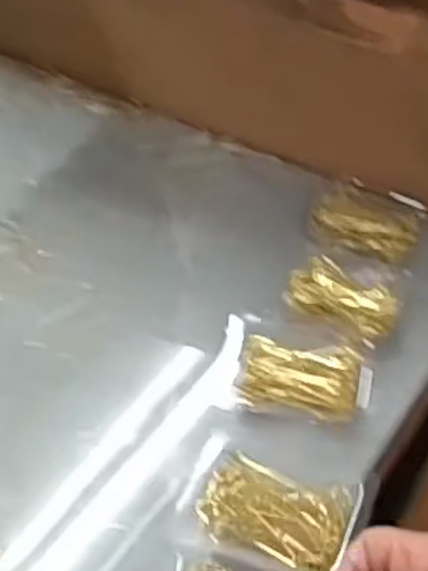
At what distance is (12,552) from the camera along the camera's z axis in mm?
444

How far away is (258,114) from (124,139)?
114 millimetres

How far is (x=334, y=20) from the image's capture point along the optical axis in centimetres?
57.2

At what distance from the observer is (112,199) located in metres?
0.654

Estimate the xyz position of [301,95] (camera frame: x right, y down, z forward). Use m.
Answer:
(0.065, -0.138, 0.634)

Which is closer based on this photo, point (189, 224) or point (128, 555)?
point (128, 555)

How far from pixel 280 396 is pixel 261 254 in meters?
0.124

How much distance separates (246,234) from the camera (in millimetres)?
607

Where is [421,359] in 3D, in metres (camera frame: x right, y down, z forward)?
(0.131, 0.047, 0.522)

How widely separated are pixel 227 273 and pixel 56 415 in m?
0.151

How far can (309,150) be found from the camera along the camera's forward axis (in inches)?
26.01

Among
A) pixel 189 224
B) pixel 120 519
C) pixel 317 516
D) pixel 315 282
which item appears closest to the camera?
pixel 317 516

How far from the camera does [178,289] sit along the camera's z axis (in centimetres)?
57.5

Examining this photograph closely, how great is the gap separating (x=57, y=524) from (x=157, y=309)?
16.3cm

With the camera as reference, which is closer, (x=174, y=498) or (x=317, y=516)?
(x=317, y=516)

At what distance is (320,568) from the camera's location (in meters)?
0.389

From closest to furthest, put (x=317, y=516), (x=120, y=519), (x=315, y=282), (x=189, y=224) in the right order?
(x=317, y=516) < (x=120, y=519) < (x=315, y=282) < (x=189, y=224)

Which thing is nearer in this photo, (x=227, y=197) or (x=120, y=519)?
(x=120, y=519)

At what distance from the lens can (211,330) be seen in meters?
0.545

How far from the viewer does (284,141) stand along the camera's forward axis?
669mm

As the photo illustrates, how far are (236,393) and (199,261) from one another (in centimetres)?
12.2

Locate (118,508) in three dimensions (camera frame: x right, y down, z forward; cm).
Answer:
(-5.3, 12.3, 46.1)

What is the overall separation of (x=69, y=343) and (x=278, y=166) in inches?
8.73
